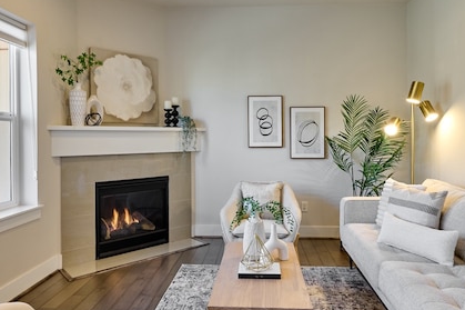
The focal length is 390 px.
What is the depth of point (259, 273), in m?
2.211
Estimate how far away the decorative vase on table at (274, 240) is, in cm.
252.1
